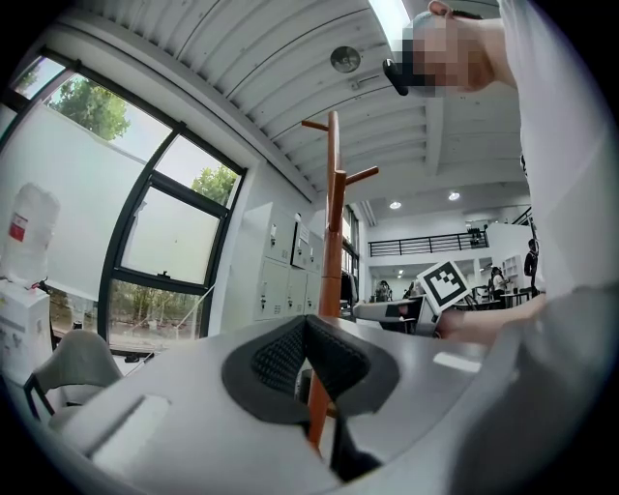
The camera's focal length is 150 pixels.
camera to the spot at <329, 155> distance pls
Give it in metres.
About 0.30 meters.

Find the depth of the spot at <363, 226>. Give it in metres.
About 7.03 meters.

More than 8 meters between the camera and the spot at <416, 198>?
No.

